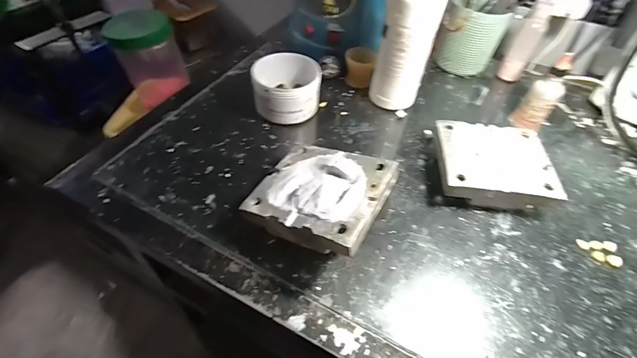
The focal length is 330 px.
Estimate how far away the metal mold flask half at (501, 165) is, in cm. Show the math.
Endpoints: (437, 162), (558, 176)
Real size ≈ 15.3 cm
Size in pixels = sqrt((558 - 437)^2 + (176 - 162)^2) = 122 px
Depth = focal length * real size / size in pixels = 330 * 15.3 / 122 = 41.4 cm
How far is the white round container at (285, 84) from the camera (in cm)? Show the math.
Endpoints: (285, 52), (285, 125)
Real size ≈ 10.5 cm
Size in pixels = 125 - 52 = 73 px
Depth = focal length * real size / size in pixels = 330 * 10.5 / 73 = 47.5 cm
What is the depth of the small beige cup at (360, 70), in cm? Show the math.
Endpoints: (359, 46), (359, 88)
Real size ≈ 6.9 cm
Size in pixels = 88 - 46 = 42 px
Depth = focal length * real size / size in pixels = 330 * 6.9 / 42 = 54.2 cm
